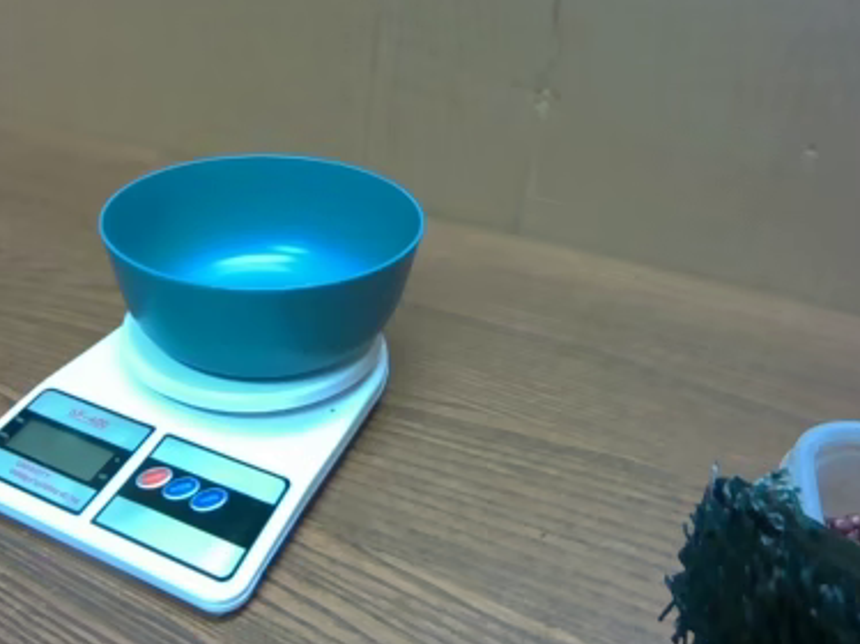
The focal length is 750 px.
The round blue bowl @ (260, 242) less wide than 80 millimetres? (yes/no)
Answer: No
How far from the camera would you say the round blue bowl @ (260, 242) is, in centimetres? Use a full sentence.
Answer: Seen from the camera, the round blue bowl @ (260, 242) lies at a depth of 46.9 centimetres.
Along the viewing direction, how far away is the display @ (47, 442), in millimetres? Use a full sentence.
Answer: Seen from the camera, the display @ (47, 442) lies at a depth of 346 millimetres.
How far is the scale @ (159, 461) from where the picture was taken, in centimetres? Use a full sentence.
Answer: The depth of the scale @ (159, 461) is 33.8 centimetres.
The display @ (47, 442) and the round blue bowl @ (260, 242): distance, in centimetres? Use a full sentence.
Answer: Taking depth into account, the display @ (47, 442) and the round blue bowl @ (260, 242) are 17.7 centimetres apart.
